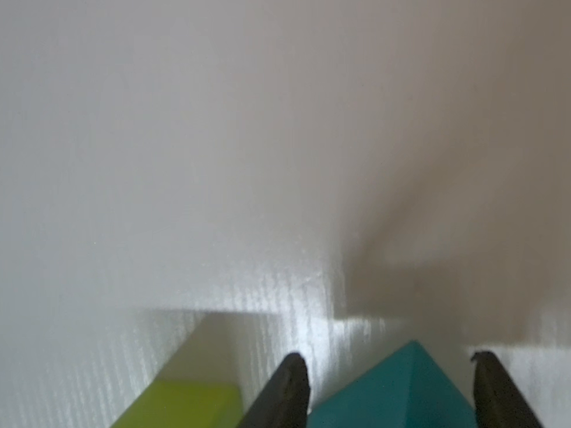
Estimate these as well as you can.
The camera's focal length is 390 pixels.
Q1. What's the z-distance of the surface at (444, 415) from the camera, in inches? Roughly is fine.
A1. 4 inches.

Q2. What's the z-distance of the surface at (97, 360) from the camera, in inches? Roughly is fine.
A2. 6 inches.

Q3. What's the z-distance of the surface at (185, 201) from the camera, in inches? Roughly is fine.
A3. 5 inches.

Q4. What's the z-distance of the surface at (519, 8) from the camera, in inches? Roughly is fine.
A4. 3 inches.

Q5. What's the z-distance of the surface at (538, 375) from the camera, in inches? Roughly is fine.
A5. 4 inches.

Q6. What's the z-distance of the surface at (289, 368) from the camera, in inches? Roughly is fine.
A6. 4 inches.

